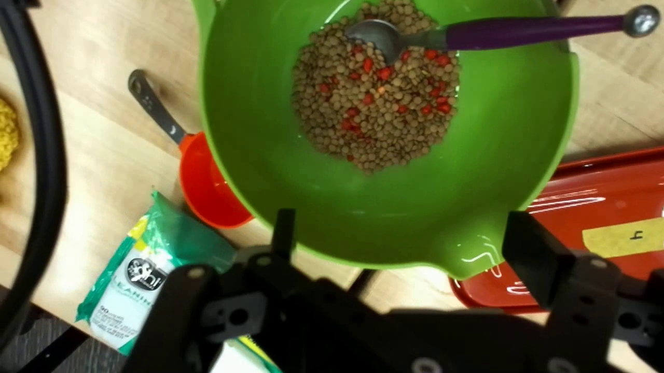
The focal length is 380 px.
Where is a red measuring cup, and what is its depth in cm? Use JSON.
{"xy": [215, 205], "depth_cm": 29.3}
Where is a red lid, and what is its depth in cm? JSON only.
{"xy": [603, 192], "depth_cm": 26.4}
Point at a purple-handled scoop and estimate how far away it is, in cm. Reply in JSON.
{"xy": [489, 32], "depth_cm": 17.9}
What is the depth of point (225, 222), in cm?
28.0
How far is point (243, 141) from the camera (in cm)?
23.3
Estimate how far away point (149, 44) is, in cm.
28.8
